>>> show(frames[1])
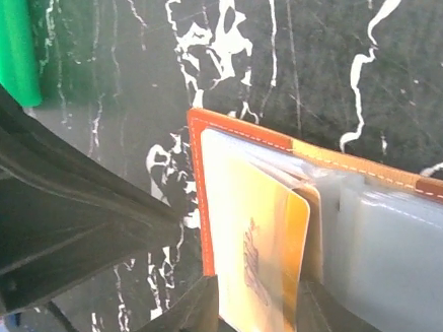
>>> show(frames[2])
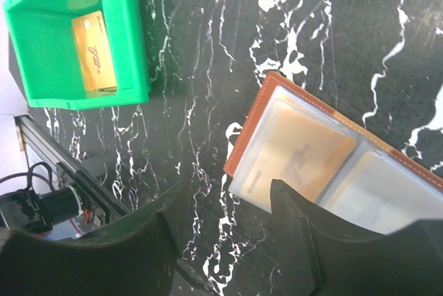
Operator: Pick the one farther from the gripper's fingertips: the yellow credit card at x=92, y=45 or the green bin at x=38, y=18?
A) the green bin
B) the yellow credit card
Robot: A) the green bin
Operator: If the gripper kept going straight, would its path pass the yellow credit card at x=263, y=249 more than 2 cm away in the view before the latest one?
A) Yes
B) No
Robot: B) No
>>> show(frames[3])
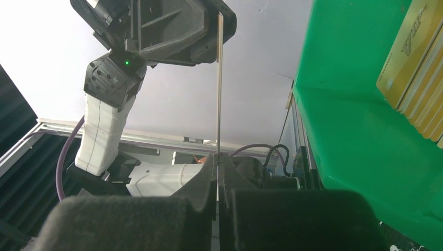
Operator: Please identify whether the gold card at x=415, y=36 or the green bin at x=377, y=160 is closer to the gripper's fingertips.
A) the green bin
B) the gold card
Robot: A) the green bin
